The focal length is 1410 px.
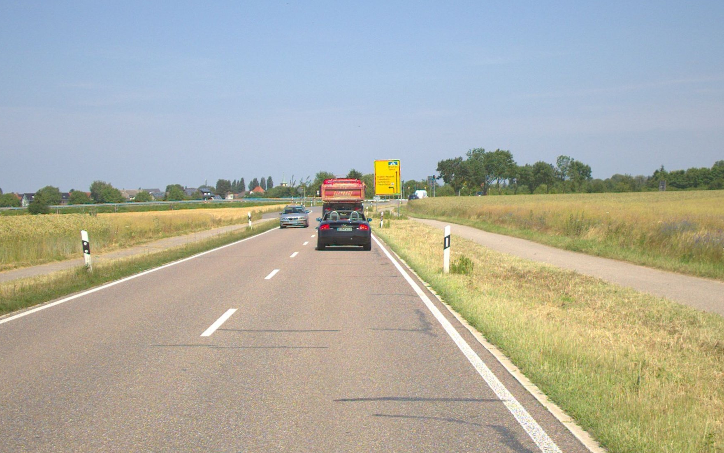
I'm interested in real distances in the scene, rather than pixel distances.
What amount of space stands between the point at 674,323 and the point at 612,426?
30.0 ft

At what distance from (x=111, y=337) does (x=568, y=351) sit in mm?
5152

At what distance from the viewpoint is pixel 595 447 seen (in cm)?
888

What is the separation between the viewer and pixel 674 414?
31.3 ft

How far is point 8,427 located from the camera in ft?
31.2

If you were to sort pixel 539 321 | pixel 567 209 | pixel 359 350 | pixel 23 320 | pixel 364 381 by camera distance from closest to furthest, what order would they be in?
pixel 364 381, pixel 359 350, pixel 539 321, pixel 23 320, pixel 567 209

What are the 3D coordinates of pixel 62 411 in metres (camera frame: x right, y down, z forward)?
(-2.20, 1.35, 10.39)

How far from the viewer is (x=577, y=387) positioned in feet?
37.2

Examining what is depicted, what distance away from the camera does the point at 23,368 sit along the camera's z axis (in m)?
12.9

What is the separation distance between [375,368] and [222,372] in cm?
144

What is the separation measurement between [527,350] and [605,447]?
5106mm

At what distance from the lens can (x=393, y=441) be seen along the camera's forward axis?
29.8ft

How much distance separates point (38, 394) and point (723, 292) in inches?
660

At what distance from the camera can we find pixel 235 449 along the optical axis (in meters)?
8.66

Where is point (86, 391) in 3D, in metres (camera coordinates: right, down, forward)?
(-2.23, 1.32, 11.40)

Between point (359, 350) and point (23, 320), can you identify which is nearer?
point (359, 350)

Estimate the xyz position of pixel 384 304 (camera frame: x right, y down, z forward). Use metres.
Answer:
(0.33, 1.16, 20.89)

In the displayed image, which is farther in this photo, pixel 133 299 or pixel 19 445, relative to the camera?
pixel 133 299

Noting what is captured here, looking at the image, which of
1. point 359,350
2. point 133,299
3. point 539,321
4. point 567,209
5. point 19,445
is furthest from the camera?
point 567,209

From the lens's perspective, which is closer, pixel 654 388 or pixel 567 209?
pixel 654 388

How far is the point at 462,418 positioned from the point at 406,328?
6.98 m

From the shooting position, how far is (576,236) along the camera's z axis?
5309 centimetres

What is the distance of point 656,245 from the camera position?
41.7 m
